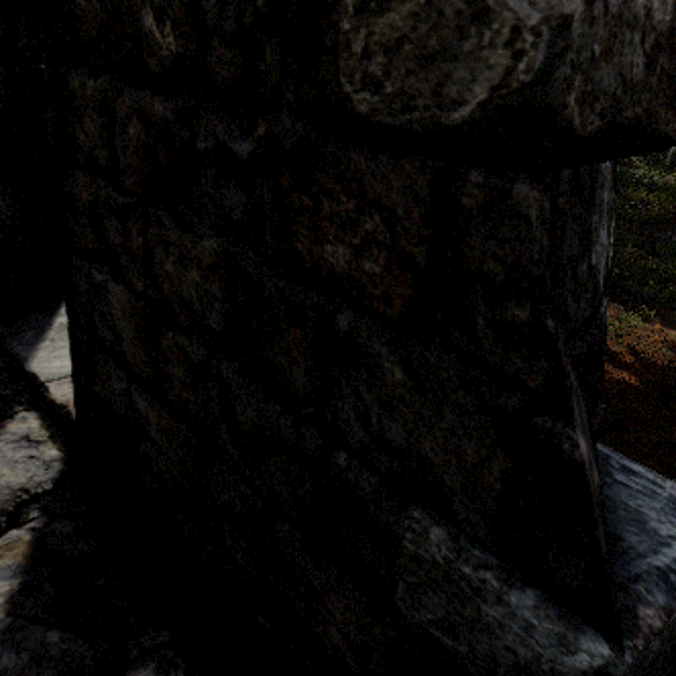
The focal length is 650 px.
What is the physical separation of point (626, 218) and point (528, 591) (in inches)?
566

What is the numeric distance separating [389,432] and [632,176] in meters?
18.5

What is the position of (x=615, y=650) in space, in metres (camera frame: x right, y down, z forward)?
(0.59, 0.65, 1.53)

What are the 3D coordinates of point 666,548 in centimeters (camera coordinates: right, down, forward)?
(84, 52, 181)

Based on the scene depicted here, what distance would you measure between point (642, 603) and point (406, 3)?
1480 mm

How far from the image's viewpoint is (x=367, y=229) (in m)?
1.71

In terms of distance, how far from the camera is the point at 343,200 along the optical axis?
1.74 m

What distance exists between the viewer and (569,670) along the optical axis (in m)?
1.60

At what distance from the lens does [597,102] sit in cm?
134

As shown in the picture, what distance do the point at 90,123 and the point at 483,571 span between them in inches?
94.1

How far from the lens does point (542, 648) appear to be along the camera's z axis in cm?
164

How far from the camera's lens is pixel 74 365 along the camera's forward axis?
3676 mm

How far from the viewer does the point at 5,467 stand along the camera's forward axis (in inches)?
146

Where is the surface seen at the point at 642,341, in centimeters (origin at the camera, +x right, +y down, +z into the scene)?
(429, -4, 962)

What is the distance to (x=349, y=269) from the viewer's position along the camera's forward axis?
180 cm

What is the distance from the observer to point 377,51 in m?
1.47
